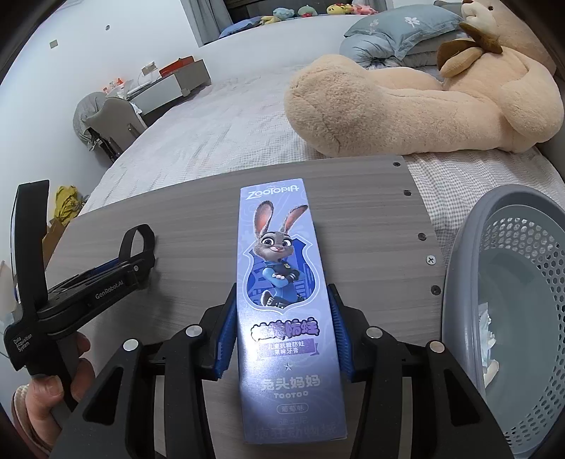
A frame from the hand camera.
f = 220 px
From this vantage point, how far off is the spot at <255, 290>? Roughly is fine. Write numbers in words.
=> Ten centimetres.
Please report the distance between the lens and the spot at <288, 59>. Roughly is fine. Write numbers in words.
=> One hundred fifteen centimetres.
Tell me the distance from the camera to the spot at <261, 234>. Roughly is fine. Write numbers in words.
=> Twelve centimetres.
